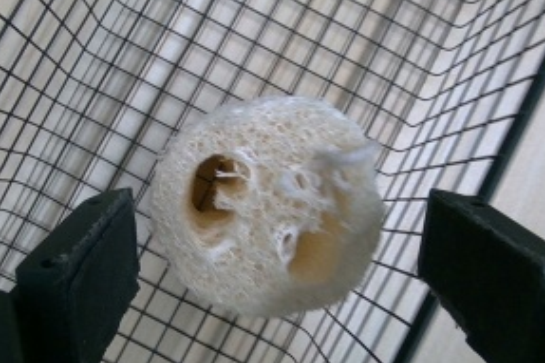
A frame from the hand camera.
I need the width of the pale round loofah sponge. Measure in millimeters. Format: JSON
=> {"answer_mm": 54}
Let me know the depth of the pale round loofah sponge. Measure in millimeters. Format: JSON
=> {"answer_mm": 106}
